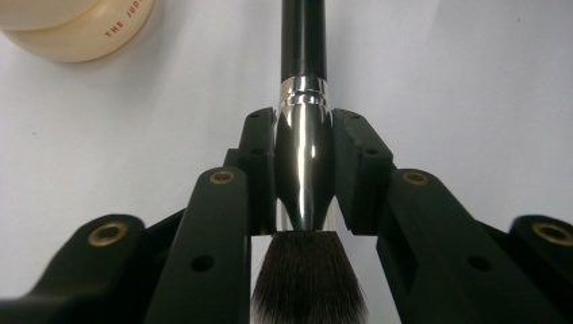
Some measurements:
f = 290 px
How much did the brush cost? Can't tell from the photo.
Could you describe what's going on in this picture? A gripper's two dark jaws are on either side of the metal part of a brush, whose bristles point toward the bottom of the view. Behind it is a plain pale surface. Part of a rounded cream-coloured object with reddish lettering shows in the top left corner.
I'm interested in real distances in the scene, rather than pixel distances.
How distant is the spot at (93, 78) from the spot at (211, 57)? The distance of the spot at (211, 57) from the spot at (93, 78) is about 8.0 cm.
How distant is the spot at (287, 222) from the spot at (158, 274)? Going straight from the spot at (158, 274) to the spot at (287, 222) covers 4.1 cm.
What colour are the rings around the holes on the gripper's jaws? Brassy gold.
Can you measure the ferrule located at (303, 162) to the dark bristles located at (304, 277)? The direct distance between the ferrule located at (303, 162) and the dark bristles located at (304, 277) works out to 3.6 cm.
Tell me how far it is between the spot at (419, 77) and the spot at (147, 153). The Euclidean distance from the spot at (419, 77) to the spot at (147, 153) measures 17.0 cm.
